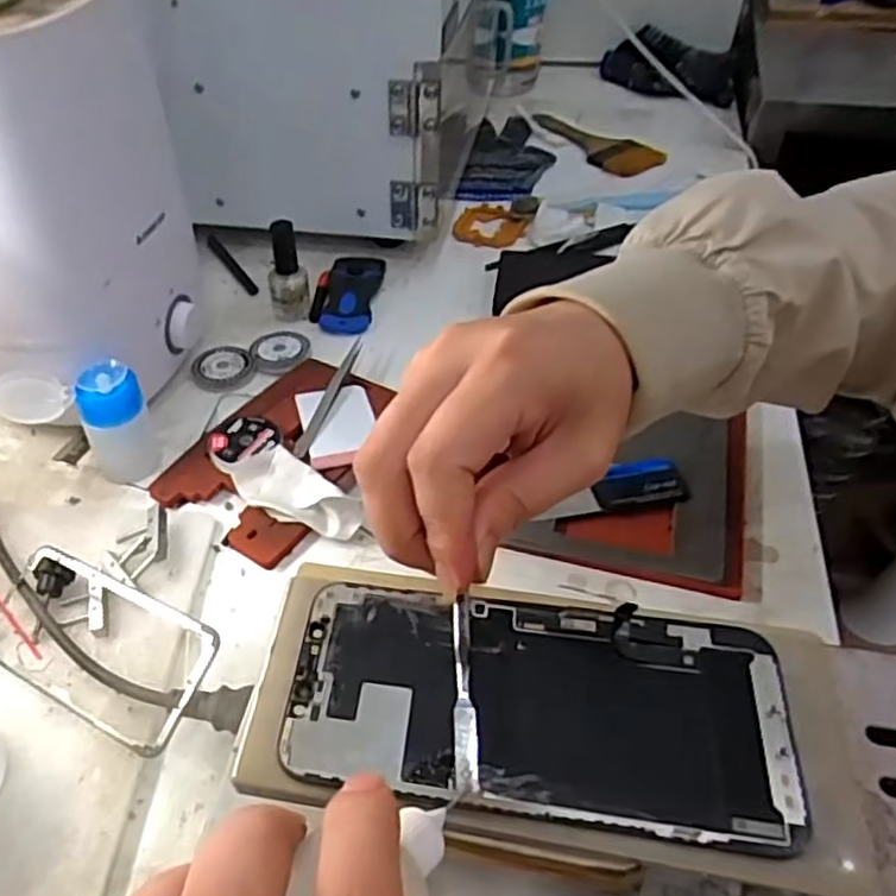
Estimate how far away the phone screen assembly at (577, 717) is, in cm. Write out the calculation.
Opposite edges: (291, 675), (800, 762)
Physical size ≈ 15.5 cm
Size in the image = √((800 − 291)² + (762 − 675)²) = 516 px
Focal length ≈ 780 px
Depth = focal length × physical size / size in the image = 780 × 15.5 / 516 = 23.4 cm
